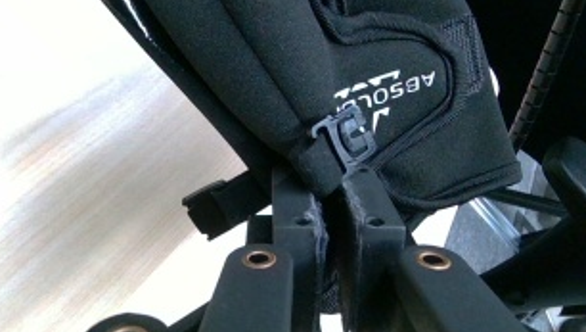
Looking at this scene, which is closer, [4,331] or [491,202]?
[4,331]

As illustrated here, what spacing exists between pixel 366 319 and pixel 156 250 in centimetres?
13.8

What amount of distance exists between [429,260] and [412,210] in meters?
0.06

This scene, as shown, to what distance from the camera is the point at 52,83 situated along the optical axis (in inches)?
7.75

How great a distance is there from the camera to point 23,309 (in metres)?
0.16

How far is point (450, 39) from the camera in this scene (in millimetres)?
127

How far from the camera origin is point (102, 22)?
0.22 m

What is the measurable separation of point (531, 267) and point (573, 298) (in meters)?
0.05

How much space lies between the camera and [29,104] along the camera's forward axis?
188mm

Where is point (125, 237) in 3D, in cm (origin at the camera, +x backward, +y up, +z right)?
(-19.0, -3.3, -7.7)

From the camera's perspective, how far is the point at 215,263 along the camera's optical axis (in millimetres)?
209

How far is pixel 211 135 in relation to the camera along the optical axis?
0.769 feet

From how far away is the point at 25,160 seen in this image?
17.9 cm

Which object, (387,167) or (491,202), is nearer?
(387,167)

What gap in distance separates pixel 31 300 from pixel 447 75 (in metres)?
0.17

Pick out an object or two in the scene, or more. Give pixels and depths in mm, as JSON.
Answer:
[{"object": "glove", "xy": [328, 52], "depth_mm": 104}]

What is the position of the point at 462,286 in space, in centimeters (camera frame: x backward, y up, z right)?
(-6.6, -1.9, 2.7)

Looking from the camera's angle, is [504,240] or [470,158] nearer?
[470,158]
